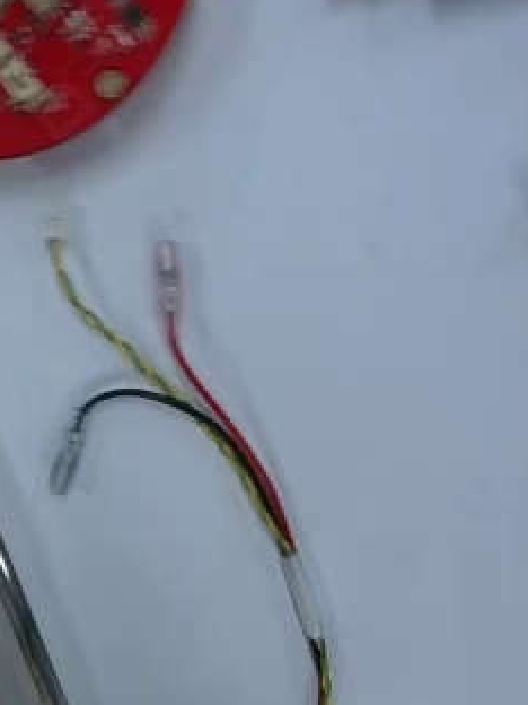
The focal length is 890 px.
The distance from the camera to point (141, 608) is 229 mm.
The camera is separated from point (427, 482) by 226 mm.
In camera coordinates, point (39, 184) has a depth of 214 mm.
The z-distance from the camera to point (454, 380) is 223 mm.
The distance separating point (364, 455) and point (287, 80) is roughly 90 mm.
